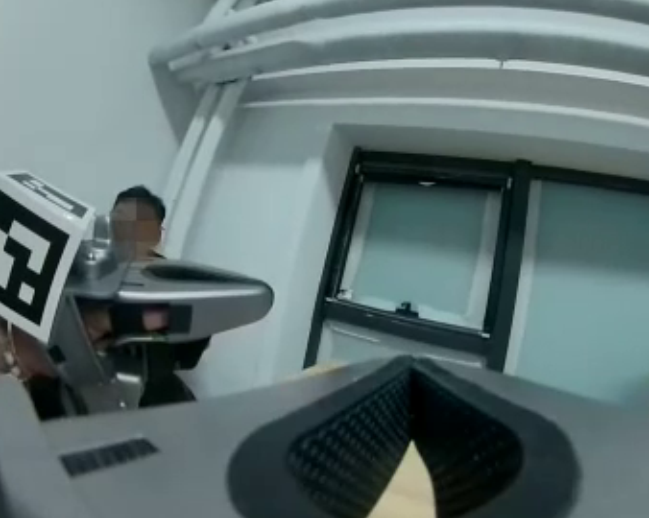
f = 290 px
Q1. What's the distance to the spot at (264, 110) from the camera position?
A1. Close to 1.61 m.

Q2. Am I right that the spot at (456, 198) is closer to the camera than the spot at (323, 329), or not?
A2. yep

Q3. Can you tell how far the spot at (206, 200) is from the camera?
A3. 1.69 m from the camera.

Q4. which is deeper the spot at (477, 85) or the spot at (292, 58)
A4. The spot at (292, 58), by depth.

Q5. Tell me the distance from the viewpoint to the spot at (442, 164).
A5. The camera is 1.35 m from the spot at (442, 164).

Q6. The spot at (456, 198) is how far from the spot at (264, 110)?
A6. About 1.21 m.

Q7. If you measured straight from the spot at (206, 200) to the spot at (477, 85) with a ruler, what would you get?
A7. About 1.55 m apart.

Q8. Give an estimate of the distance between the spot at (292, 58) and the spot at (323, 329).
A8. I get 1.33 m.

